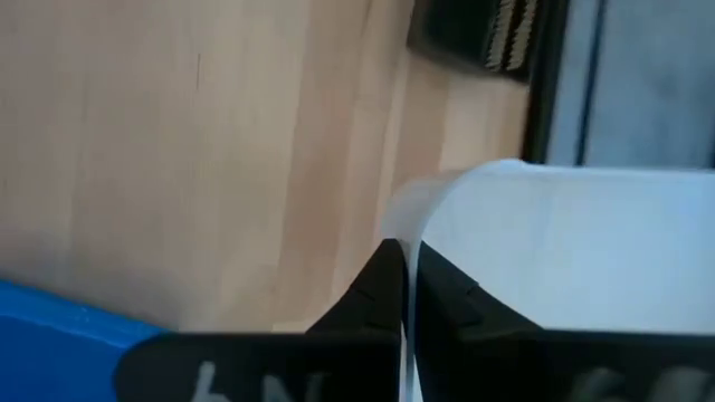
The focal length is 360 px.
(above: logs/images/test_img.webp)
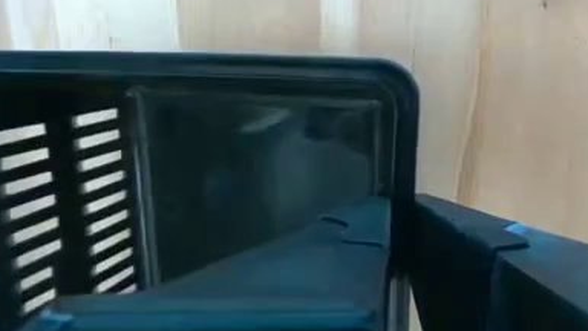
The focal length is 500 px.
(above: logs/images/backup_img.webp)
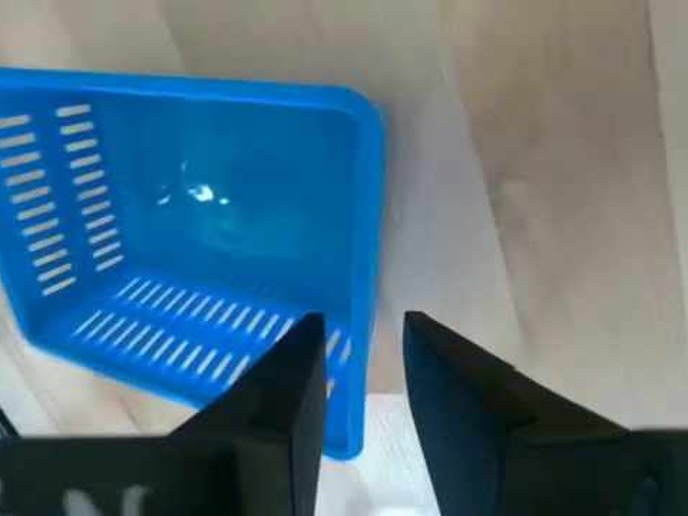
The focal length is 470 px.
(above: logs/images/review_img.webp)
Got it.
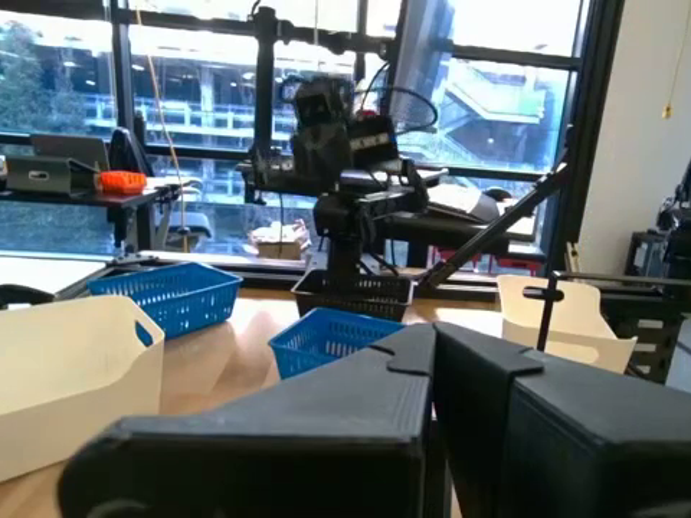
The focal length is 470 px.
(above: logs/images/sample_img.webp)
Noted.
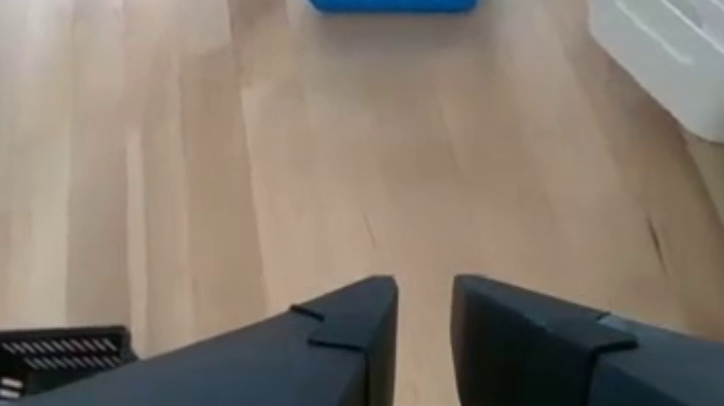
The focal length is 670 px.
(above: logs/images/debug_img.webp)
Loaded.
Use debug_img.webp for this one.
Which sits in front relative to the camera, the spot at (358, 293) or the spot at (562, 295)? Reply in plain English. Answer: Of the spot at (358, 293) and the spot at (562, 295), the lower depth value goes to the spot at (358, 293).
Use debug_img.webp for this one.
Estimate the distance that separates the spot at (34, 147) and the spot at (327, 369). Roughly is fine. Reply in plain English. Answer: The spot at (34, 147) and the spot at (327, 369) sit about 54 cm from each other.
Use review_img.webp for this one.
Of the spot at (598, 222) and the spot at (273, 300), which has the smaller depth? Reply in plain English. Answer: Of the spot at (598, 222) and the spot at (273, 300), the shallower in depth is the spot at (598, 222).
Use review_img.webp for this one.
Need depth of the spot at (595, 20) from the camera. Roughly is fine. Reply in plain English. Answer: The camera sees the spot at (595, 20) at a depth of 11 cm.
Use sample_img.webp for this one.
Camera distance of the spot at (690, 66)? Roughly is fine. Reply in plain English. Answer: Seen from the camera, the spot at (690, 66) lies at a depth of 261 cm.
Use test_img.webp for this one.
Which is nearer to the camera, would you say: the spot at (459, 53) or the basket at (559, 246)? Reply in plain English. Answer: For the spot at (459, 53) versus the basket at (559, 246), closer to the camera is the basket at (559, 246).
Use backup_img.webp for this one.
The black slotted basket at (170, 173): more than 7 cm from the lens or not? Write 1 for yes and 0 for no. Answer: 1
